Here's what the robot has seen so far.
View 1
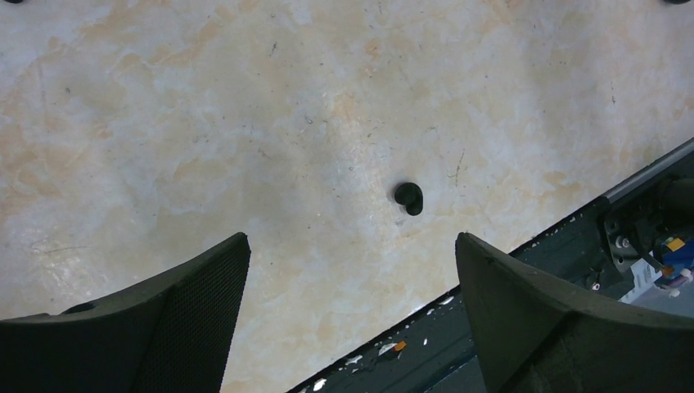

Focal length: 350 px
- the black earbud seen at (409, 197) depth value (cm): 27.2
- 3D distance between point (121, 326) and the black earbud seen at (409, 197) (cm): 22.5
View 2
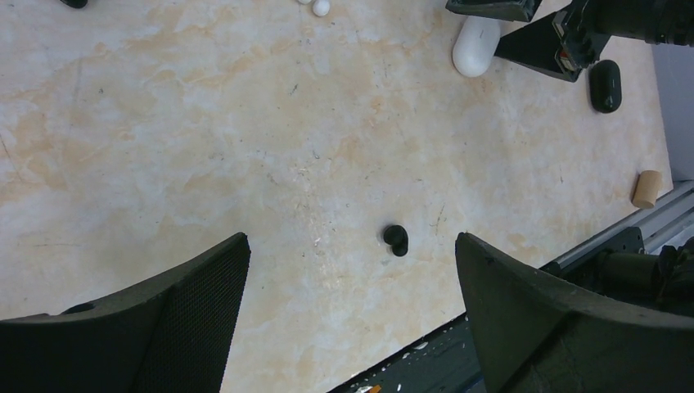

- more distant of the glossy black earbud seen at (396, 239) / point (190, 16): glossy black earbud seen at (396, 239)
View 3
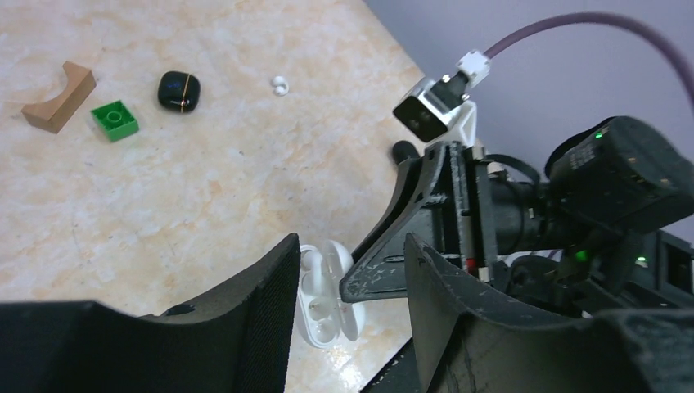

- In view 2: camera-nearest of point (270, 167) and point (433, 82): point (270, 167)
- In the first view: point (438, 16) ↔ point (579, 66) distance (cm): 16.0
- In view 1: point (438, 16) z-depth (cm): 27.5
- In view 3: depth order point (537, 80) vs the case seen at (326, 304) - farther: point (537, 80)
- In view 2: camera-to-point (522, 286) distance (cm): 9.2
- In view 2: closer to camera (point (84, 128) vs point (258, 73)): point (84, 128)
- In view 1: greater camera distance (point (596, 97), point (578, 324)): point (596, 97)
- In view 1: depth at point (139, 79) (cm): 21.1
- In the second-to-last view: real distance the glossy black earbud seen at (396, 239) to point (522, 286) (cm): 20.1
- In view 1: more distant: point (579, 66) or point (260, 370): point (579, 66)
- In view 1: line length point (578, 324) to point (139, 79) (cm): 24.4
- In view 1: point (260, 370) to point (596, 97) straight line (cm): 39.0
